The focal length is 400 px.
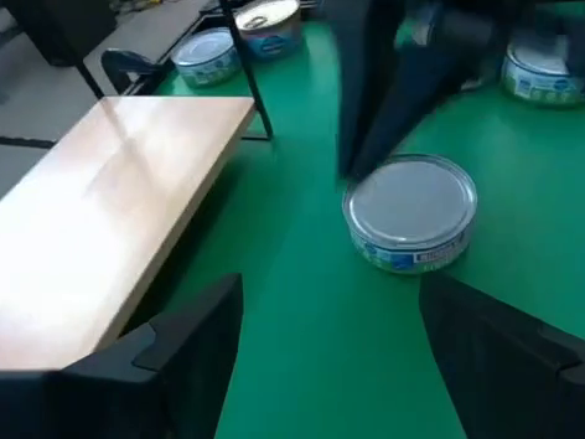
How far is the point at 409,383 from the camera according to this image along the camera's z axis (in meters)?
0.220

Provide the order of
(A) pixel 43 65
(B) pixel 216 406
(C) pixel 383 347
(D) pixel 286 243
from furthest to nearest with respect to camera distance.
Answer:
(A) pixel 43 65, (D) pixel 286 243, (C) pixel 383 347, (B) pixel 216 406

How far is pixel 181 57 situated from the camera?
1.615 feet

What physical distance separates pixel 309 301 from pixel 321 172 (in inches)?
4.86

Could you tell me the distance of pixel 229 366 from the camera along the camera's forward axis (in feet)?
0.298

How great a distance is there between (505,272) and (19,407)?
0.264 m

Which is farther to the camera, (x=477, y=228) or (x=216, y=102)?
(x=216, y=102)

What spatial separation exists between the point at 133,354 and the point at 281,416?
18.7cm

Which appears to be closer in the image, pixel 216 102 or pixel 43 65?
pixel 216 102

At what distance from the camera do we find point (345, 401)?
22.3 centimetres

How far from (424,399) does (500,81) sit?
0.291 m

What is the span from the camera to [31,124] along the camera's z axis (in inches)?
98.77

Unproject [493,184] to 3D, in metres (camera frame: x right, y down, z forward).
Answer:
(0.148, -0.026, 0.291)

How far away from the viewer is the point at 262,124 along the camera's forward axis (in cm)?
41.2

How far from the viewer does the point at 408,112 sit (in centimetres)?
17.3

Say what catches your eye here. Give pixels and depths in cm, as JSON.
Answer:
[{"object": "silver-lidded tin", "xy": [412, 212], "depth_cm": 22.4}]

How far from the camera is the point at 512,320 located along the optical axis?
7.3 centimetres

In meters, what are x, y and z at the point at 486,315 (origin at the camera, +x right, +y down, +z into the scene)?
(0.037, 0.018, 0.075)
